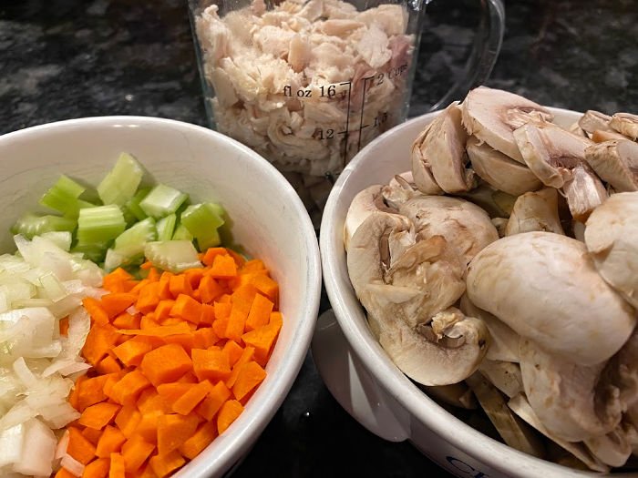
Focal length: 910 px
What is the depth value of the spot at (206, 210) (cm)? 37.0 centimeters
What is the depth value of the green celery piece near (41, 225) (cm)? 37.3 centimeters
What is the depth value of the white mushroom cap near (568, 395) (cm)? 26.2 centimeters
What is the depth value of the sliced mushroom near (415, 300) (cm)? 28.8 centimeters
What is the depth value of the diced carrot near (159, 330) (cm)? 31.9 centimeters
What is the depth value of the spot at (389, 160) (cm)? 36.7 centimeters
